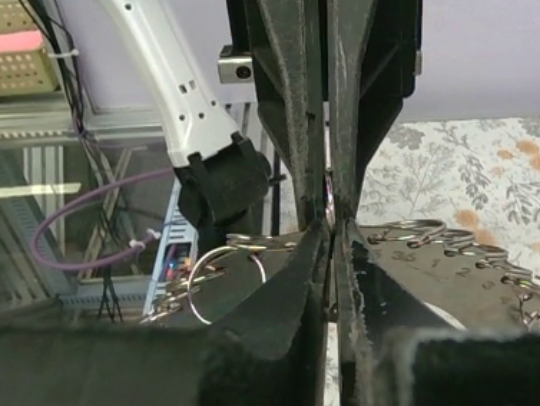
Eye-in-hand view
Find the difference in distance from the camera, pixel (105, 121) versus pixel (93, 241). Use m. Just about 0.184 metres.
Pick the nearer of pixel (282, 52) and pixel (530, 114). Closer: pixel (282, 52)
checking depth order, pixel (375, 39) or pixel (198, 46) nearer the camera? The nearer one is pixel (375, 39).
How far off is pixel (93, 241) from pixel (530, 114), in m? Best guess: 0.633 metres.
How much is the distance from pixel (374, 126) to pixel (375, 39), in m? Estimated: 0.030 metres.
What is the direct line distance between pixel (282, 52) and pixel (105, 121), in m? I'd say 0.771 metres.
what depth is pixel (374, 126) at
Use m. 0.191 metres or so.
